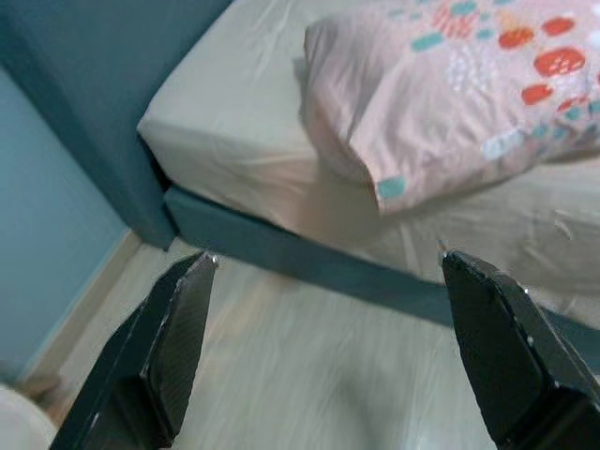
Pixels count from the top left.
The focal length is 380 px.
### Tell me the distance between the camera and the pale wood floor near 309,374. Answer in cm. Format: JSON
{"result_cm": 78.9}

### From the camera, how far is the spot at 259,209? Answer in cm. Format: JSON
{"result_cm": 71.0}

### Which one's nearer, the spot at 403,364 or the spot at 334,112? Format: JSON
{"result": "spot at 334,112"}

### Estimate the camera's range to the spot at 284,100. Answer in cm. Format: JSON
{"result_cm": 66.5}

